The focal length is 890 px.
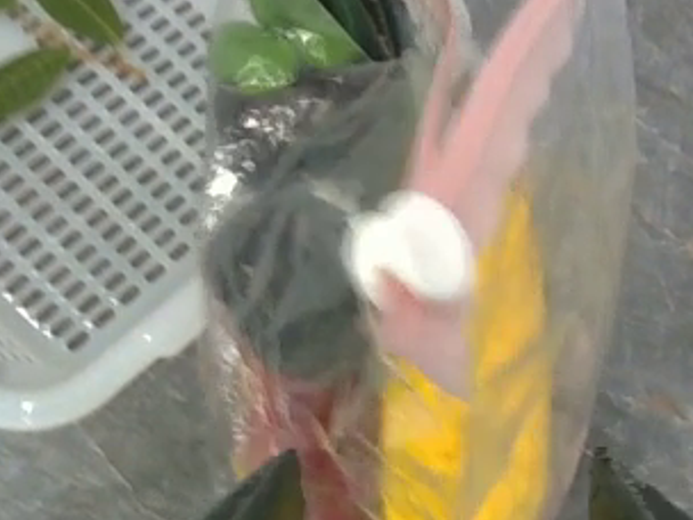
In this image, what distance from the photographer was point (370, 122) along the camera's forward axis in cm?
23.8

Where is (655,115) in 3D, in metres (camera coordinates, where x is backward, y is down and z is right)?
(-0.522, -0.086, 0.184)

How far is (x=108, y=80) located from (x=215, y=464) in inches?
7.79

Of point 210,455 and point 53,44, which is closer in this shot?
point 210,455

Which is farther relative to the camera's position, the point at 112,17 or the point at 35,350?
the point at 112,17

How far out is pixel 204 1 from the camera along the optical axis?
0.491m

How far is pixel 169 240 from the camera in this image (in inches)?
17.61

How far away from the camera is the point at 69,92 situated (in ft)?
1.525

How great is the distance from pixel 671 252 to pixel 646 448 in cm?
11.6

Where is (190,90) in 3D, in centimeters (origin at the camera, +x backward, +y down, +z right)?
(-47.5, -8.5, -7.7)

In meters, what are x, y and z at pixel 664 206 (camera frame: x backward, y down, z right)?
(-0.502, -0.031, 0.184)

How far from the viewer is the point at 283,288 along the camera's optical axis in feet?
0.760

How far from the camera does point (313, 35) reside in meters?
0.254

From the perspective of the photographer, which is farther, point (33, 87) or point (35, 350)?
point (33, 87)

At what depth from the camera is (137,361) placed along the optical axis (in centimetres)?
32.5

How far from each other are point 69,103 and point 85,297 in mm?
99

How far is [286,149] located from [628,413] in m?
0.290

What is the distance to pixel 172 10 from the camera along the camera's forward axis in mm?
489

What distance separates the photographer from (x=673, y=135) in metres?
0.520

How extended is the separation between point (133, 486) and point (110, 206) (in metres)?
0.135

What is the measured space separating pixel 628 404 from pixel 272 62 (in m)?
0.294
